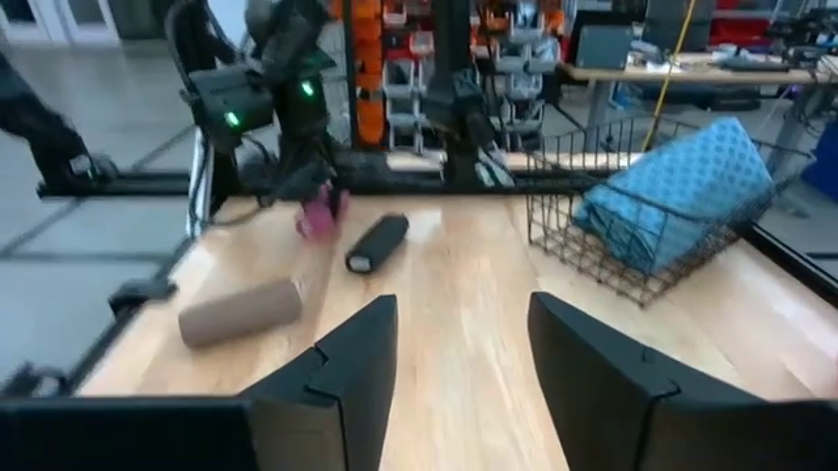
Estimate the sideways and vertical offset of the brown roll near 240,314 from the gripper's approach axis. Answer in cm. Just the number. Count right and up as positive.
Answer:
[-17.8, -14.8]
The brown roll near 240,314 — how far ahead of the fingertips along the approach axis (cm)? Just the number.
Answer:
24.4
